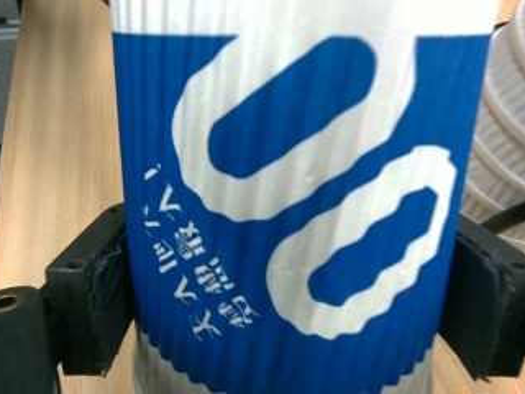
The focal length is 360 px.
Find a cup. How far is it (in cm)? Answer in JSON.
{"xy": [292, 197], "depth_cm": 4.9}
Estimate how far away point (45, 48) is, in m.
0.296
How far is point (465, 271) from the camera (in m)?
0.071
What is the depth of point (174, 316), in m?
0.063
